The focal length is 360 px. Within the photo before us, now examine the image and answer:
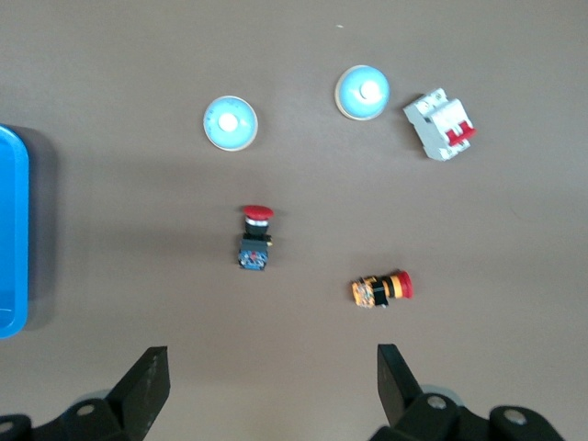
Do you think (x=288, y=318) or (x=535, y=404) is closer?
(x=288, y=318)

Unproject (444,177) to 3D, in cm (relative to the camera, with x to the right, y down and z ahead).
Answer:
(19.8, -5.9, 47.5)

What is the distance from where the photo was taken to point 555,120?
470 mm

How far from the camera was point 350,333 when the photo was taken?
1.686 feet

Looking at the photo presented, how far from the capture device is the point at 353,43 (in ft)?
1.404

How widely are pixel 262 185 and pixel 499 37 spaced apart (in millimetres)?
350

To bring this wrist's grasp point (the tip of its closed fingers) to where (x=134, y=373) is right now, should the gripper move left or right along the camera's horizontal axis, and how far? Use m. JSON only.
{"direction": "left", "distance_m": 0.046}

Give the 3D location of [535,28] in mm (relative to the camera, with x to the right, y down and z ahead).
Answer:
(299, -243, 442)

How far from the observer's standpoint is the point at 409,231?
487mm

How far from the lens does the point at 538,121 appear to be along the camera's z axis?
469mm

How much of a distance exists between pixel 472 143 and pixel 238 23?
13.07 inches

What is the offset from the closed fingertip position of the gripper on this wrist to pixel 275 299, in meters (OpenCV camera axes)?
(-0.018, 0.048, 0.329)

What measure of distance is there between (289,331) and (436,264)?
229mm

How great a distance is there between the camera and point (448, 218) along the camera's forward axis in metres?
0.488

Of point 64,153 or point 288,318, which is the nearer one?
point 64,153

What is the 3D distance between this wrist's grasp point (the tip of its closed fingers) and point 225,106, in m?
0.306

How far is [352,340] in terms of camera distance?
517mm

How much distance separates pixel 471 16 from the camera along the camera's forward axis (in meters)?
0.432

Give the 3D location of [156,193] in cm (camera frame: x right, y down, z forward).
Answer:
(-17.6, -3.6, 44.7)

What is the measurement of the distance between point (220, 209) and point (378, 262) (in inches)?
8.86

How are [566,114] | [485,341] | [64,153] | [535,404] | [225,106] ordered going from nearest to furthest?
[225,106]
[64,153]
[566,114]
[485,341]
[535,404]

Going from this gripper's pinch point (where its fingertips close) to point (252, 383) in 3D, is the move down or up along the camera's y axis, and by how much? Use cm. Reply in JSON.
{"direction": "down", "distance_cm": 17.7}

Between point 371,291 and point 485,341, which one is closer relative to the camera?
point 371,291

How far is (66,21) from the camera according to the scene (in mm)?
397

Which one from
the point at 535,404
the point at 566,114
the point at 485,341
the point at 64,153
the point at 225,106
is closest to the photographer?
the point at 225,106

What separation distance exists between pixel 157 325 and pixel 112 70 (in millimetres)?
329

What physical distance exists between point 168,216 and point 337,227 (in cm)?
22.0
